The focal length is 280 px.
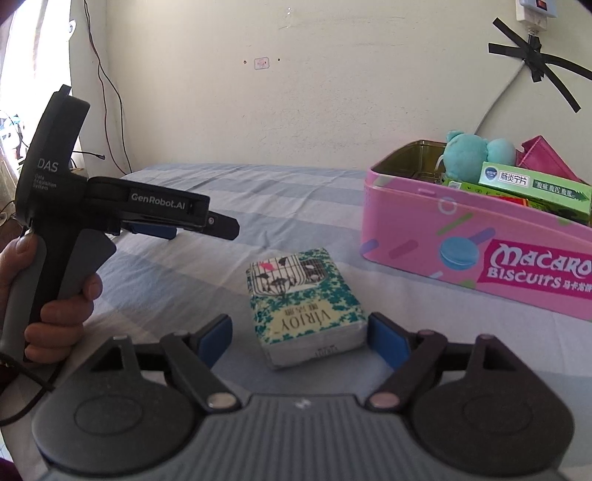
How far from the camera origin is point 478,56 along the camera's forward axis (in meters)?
0.28

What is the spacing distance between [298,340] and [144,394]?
8.3 cm

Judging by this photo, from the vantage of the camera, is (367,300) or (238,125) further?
(238,125)

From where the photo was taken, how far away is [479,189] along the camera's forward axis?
213 millimetres

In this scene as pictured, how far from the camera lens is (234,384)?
129 mm

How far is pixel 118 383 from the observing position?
5.4 cm

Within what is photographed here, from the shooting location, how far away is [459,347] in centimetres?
8.0

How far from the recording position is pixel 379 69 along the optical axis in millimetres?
367

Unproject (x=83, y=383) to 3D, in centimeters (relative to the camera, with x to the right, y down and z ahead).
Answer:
(-5.8, 3.4, 5.0)

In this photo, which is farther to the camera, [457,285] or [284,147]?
[284,147]

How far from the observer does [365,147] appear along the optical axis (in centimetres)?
45.1

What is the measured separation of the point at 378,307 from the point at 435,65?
1.322 ft

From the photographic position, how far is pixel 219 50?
43.9cm

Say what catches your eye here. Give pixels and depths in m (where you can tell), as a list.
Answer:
- teal plush toy (474, 155): 0.271 m
- striped bed sheet (222, 207)
- green-and-white tissue pack (303, 307): 0.143 m

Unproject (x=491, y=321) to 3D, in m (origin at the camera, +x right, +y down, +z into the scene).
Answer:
(0.123, 0.043, 0.147)

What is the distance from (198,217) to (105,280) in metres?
0.15

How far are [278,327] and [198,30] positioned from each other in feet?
2.10

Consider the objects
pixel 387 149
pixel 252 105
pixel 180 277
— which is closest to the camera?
pixel 180 277
